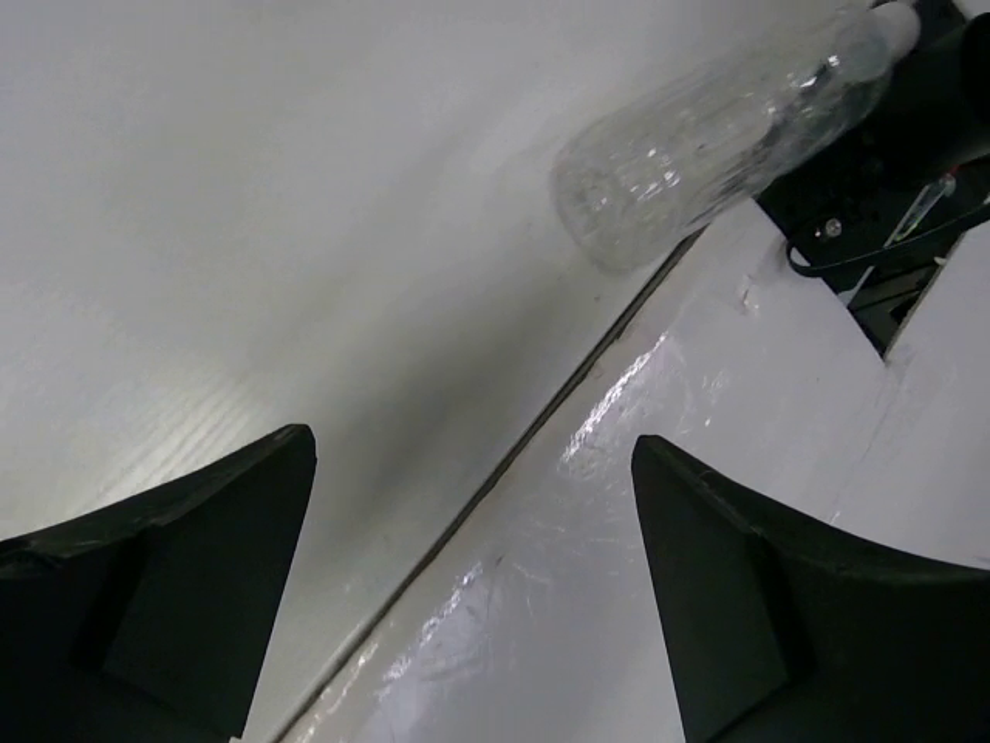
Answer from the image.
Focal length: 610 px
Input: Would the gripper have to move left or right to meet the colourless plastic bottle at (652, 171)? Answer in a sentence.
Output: The lateral correction needed for the colourless plastic bottle at (652, 171) is to the right.
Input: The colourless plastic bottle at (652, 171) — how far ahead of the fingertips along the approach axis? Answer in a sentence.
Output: The along-axis distance from the fingertips to the colourless plastic bottle at (652, 171) works out to 7.6 in.
